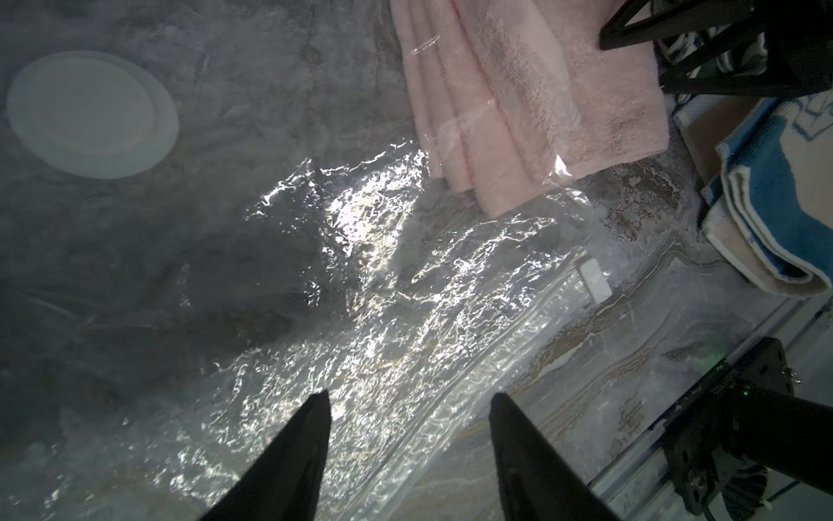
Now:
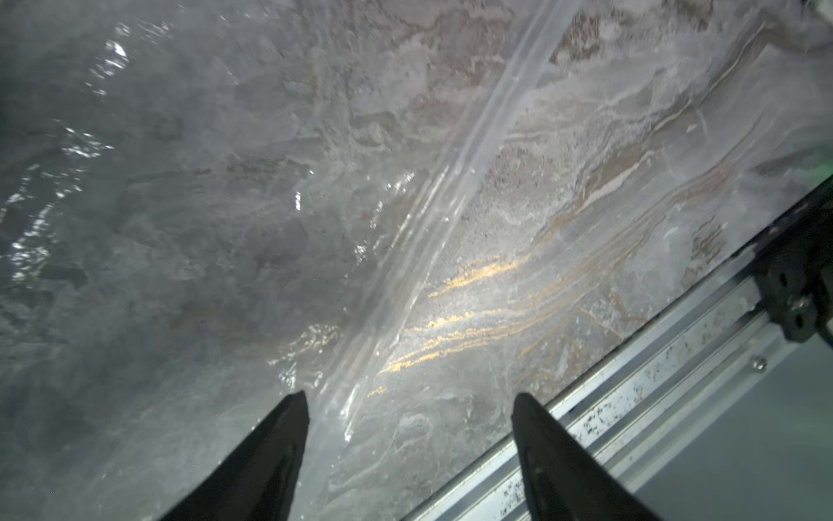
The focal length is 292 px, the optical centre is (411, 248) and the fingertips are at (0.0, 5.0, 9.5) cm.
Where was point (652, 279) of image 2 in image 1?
[587, 449]
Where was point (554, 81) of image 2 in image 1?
[523, 268]
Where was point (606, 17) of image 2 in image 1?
[566, 221]
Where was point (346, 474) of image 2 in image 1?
out of view
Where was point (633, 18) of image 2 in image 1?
[586, 224]
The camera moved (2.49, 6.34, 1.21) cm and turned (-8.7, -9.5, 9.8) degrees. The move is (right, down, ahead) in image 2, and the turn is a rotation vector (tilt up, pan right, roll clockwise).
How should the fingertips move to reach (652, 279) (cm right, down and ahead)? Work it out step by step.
In image 1: (587, 449)
Lens distortion: small, but non-square pixels can throw off triangulation
Estimated depth ≈ 20.5 cm
Right of the camera = (x − centre x) × depth / focal length = (652 − 411) × 20.5 / 292 = 16.9 cm
Down from the camera = (y − centre y) × depth / focal length = (279 − 248) × 20.5 / 292 = 2.2 cm
Offset = (right, down, depth) − fingertips = (16.9, 2.2, 20.5) − (0.0, 5.0, 9.5) = (16.9, -2.8, 11.0) cm
Between the fingers? no
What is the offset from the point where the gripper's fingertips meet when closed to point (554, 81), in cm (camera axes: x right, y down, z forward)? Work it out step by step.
In image 1: (523, 268)
Lens distortion: small, but non-square pixels can throw off triangulation
Estimated depth ≈ 18.4 cm
Right of the camera ≈ 9.0 cm
Down from the camera ≈ -9.9 cm
Offset = (right, down, depth) − fingertips = (9.0, -9.9, 18.4) − (0.0, 5.0, 9.5) = (9.0, -14.9, 8.9) cm
Between the fingers? no
